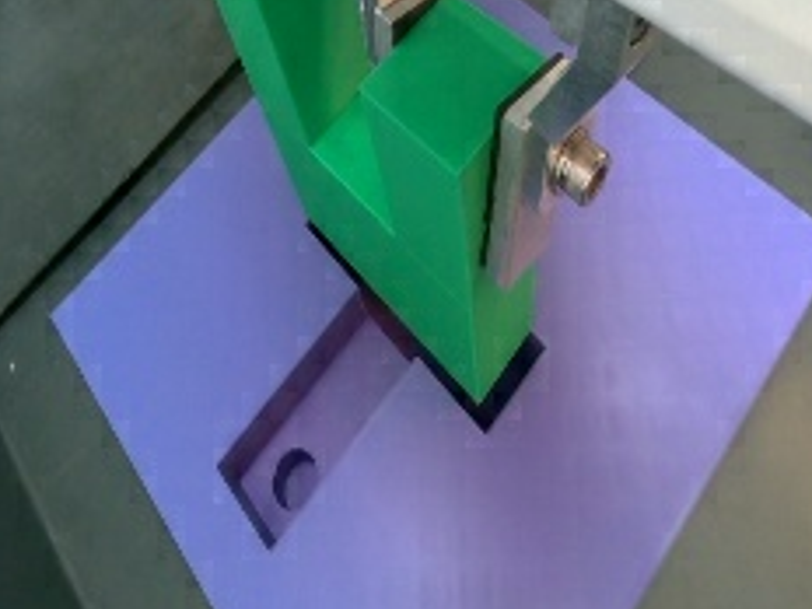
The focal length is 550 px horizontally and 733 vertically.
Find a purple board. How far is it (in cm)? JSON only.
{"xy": [449, 586], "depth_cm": 18.1}
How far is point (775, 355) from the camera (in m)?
0.19
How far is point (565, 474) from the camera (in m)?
0.19
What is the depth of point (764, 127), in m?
0.28
